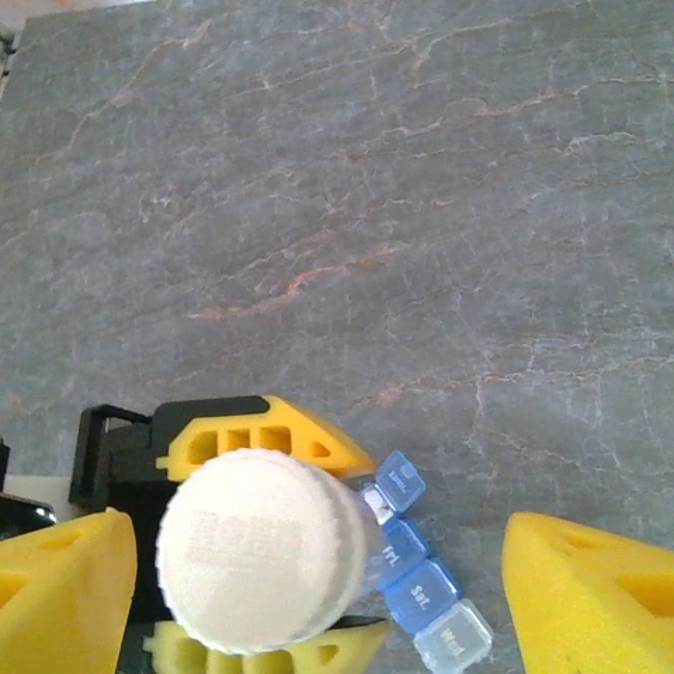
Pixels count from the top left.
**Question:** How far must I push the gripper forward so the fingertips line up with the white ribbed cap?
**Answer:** 0.5 inches

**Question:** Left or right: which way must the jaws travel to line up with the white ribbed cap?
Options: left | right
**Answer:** left

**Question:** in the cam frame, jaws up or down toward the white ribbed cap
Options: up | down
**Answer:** down

